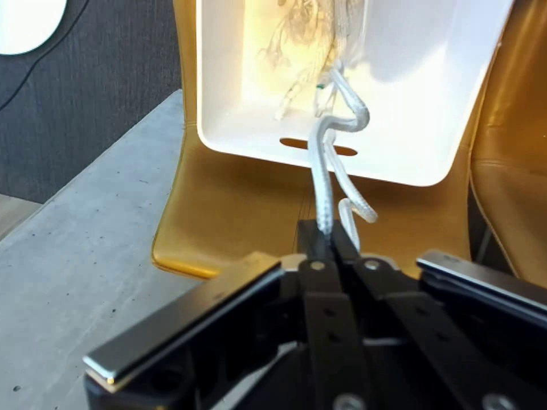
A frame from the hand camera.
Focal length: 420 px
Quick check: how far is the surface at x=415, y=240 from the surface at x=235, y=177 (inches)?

10 inches

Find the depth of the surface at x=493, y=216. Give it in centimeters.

55 centimeters

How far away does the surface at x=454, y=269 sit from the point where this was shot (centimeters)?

13 centimeters

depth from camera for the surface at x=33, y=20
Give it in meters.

1.30 meters

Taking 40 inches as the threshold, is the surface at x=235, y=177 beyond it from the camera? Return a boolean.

False

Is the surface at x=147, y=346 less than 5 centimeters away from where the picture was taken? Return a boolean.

False

